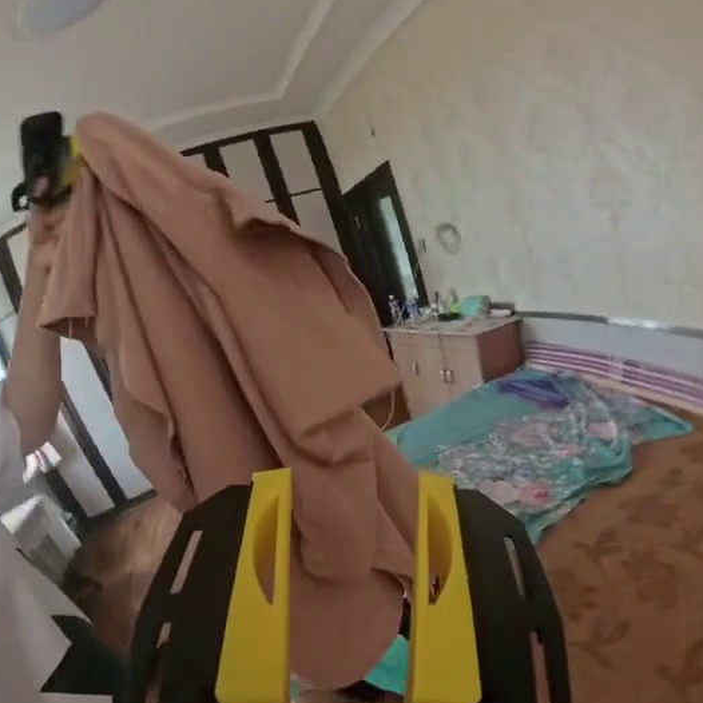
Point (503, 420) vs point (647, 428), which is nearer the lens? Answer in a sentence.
Point (647, 428) is nearer the lens.

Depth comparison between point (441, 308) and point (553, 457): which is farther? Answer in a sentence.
Point (441, 308) sits farther back.

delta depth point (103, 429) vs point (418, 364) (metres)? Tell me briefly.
0.53 m, approximately.

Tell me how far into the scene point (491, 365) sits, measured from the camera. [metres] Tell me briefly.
2.63 m from the camera.

